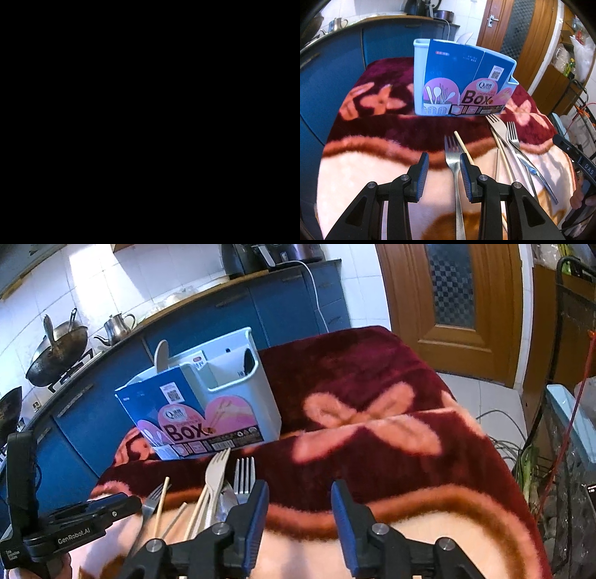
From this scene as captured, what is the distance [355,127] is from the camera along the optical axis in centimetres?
14.8

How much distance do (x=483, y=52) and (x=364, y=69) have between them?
539 mm

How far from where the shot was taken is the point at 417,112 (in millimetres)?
188

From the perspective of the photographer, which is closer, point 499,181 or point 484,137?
point 499,181

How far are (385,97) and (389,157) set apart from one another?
13.6 centimetres

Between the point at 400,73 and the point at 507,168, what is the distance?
325mm

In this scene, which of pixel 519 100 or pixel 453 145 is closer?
pixel 453 145

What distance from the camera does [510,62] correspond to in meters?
0.12

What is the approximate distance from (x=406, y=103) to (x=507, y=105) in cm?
26.0

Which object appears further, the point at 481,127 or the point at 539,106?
the point at 539,106

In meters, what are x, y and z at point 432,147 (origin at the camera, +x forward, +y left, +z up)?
(0.149, 0.017, -0.028)

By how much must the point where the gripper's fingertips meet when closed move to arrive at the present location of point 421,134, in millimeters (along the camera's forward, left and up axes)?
(29, 34, 23)

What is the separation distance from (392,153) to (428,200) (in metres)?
0.07

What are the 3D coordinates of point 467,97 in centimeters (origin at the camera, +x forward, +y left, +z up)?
(16.4, -3.3, 4.3)

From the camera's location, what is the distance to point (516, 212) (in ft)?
0.14

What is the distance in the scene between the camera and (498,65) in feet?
0.41

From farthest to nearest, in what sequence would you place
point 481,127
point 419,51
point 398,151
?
1. point 481,127
2. point 398,151
3. point 419,51

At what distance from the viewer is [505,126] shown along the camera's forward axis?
0.18 metres

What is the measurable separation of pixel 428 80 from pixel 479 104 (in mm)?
94

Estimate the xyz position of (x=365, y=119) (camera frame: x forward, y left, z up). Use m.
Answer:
(0.161, 0.136, 0.011)

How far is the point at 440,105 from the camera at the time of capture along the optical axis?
174 millimetres

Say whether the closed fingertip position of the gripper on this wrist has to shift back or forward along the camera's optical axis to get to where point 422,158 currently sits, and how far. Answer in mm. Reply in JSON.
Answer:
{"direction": "back", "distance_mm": 24}

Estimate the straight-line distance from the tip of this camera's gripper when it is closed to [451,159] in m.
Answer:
0.01

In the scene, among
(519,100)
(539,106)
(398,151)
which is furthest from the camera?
(539,106)

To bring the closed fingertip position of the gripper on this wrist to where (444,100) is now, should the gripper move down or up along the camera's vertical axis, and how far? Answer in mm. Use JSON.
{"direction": "up", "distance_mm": 73}

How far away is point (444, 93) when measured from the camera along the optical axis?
0.15 metres

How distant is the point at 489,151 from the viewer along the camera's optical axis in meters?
0.16
